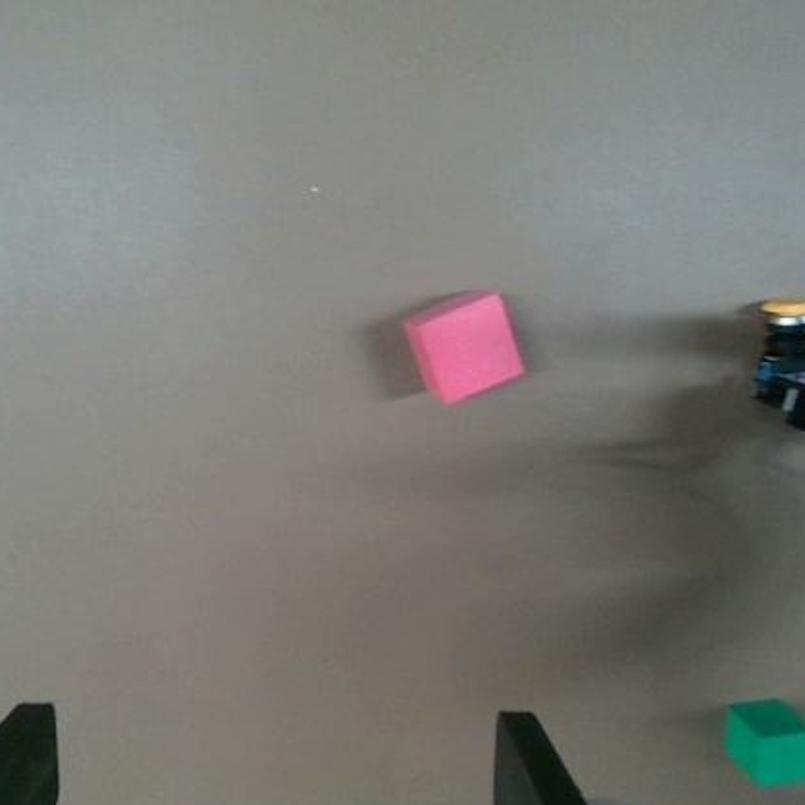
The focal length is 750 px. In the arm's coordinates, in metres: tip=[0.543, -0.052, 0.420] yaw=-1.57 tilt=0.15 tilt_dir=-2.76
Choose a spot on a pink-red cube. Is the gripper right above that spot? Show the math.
Pink-red cube: at (461, 337)
Where the gripper would land: (279, 427)
Error right in the image ≈ 0.126 m
Error up in the image ≈ 0.069 m
Image right, in the arm's axes = (cos(yaw), sin(yaw)) = (cos(-1.57), sin(-1.57)) = (0.001, -1.000)
Image up, in the arm's axes = (-sin(yaw), cos(yaw)) = (1.000, 0.001)
Move = error right × image right + error up × image up = 0.126 × (0.001, -1.000) + 0.069 × (1.000, 0.001) = (0.069, -0.126) m
New position = tip + move = (0.543, -0.052) + (0.069, -0.126) = (0.612, -0.178) m
Length of the move = √(0.069² + (-0.126)²) = 0.144 m
Lined up (within 0.02 m)? 0.144 ≥ 0.02, so no
